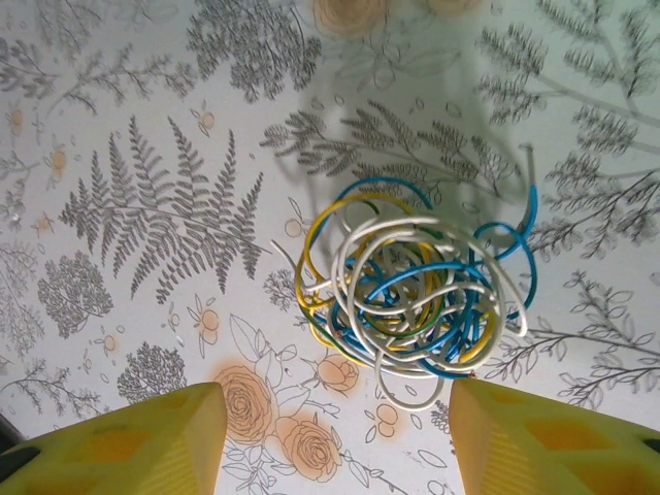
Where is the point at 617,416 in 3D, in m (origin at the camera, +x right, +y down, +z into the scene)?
(0.092, 0.054, 0.128)

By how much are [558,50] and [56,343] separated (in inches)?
12.40

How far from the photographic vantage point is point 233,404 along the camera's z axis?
7.77 inches

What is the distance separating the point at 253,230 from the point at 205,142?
53 mm

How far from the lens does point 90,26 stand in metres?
0.24

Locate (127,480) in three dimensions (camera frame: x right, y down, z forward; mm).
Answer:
(-29, 32, 55)

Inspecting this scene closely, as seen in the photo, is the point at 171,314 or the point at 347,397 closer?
the point at 347,397

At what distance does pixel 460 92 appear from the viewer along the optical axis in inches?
5.80

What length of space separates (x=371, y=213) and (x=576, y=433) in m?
0.11

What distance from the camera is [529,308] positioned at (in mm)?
139

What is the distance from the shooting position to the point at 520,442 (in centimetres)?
6.3

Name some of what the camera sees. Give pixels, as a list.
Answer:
- cables [413,284]

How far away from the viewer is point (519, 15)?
0.14m

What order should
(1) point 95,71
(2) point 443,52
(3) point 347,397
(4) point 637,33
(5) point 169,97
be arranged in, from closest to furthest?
1. (4) point 637,33
2. (2) point 443,52
3. (3) point 347,397
4. (5) point 169,97
5. (1) point 95,71

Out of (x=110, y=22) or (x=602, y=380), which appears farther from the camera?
(x=110, y=22)

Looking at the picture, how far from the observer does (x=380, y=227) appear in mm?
128

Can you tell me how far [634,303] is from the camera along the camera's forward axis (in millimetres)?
126
